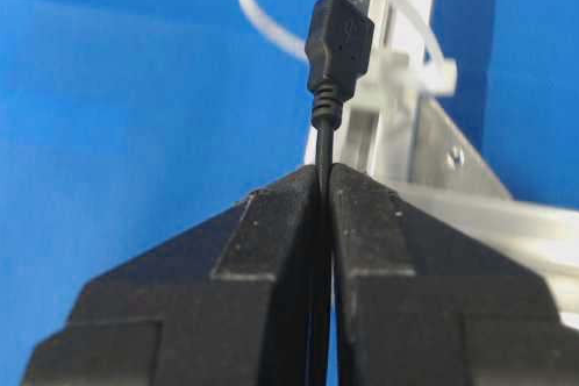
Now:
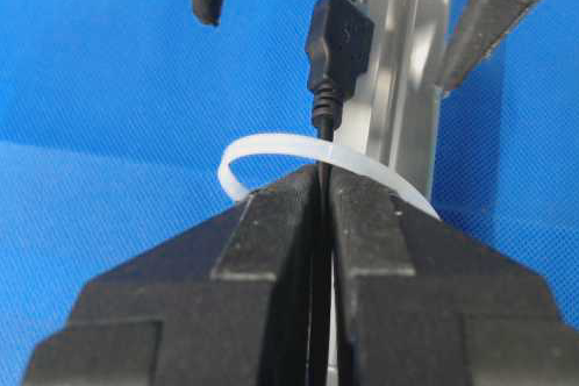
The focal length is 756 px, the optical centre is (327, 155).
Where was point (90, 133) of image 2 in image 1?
out of view
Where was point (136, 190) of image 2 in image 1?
[163, 45]
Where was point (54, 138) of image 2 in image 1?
[88, 1]
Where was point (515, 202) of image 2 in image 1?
[508, 61]
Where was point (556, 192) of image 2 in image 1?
[546, 53]
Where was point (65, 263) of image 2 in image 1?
[99, 105]
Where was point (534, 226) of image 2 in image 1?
[524, 81]
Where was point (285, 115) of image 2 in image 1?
out of view
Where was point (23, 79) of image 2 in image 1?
out of view
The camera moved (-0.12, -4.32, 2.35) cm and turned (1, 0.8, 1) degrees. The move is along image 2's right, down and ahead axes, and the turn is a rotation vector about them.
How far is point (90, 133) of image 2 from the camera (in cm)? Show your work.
In image 1: out of view, so can't triangulate
Depth by eye ≈ 24.6 cm
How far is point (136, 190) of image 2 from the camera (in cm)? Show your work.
In image 1: (163, 45)
Lens distortion: small
Corrected for the turn = (163, 45) rotated by (-1, -0.8, -1) degrees = (151, 61)
Parallax in y = 61 − 190 = -129 px
Pixels from centre = 61 − 155 = -94 px
Depth = (focal length × move down − pixels from centre × move ahead) / parallax = (756 × (-4.32) − (-94) × 2.35) / (-129) = (-3265.92 − (-220.9)) / (-129) = -3045.02 / (-129) = 23.6 cm
